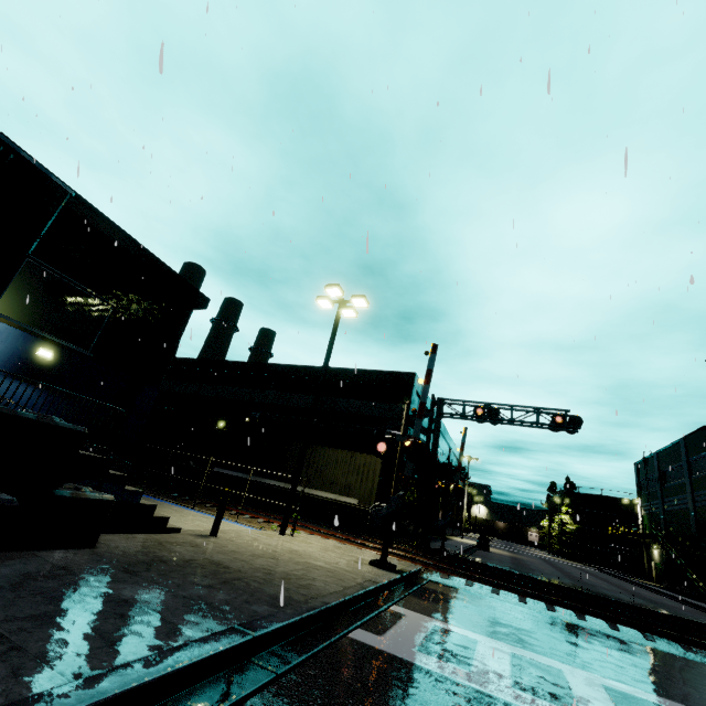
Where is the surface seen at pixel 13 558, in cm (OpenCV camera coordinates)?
(-459, 278, 478)

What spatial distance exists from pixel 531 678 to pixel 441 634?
62.7 inches

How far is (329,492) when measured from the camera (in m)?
19.4

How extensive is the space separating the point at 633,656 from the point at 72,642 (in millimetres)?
11240

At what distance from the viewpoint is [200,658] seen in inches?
132

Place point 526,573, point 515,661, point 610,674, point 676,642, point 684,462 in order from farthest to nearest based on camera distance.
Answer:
point 684,462
point 526,573
point 676,642
point 610,674
point 515,661

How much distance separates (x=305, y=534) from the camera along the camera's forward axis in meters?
14.2

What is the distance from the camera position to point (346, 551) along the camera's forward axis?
12.4 m

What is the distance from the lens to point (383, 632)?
6.02 m

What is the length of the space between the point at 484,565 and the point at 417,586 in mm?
9450

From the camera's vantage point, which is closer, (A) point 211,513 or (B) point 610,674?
(B) point 610,674

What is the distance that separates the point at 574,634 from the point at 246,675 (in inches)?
370

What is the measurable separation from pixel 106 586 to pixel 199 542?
412 centimetres

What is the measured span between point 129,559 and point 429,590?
8208 mm

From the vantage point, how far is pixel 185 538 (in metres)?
8.41

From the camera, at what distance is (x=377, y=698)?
3.93m

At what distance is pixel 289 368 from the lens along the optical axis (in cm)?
2980

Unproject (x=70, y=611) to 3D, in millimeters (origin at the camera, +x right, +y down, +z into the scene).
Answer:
(-2967, 2712, 3701)

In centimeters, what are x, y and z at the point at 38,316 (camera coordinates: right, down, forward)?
(-1276, -150, 1430)

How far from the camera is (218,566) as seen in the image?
22.0 ft

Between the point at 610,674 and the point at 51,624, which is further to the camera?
the point at 610,674

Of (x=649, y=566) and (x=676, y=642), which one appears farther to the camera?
(x=649, y=566)

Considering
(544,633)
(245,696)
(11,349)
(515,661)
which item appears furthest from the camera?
(11,349)
